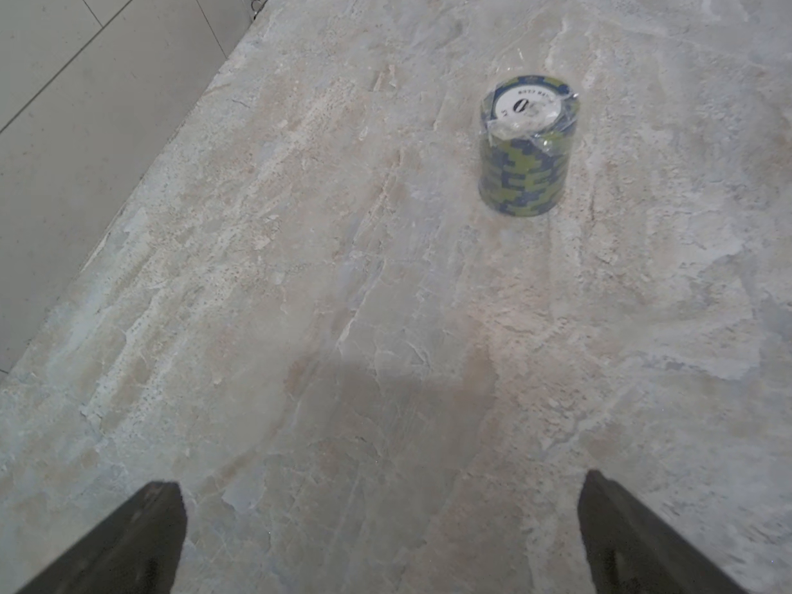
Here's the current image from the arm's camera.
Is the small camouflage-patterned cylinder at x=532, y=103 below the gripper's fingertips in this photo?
No.
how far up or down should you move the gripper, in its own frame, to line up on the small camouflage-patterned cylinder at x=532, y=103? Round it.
It's 6 cm up.
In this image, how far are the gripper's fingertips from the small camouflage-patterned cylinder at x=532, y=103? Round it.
Estimated at 14 cm.
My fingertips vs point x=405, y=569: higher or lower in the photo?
The fingertips are higher in the photo.
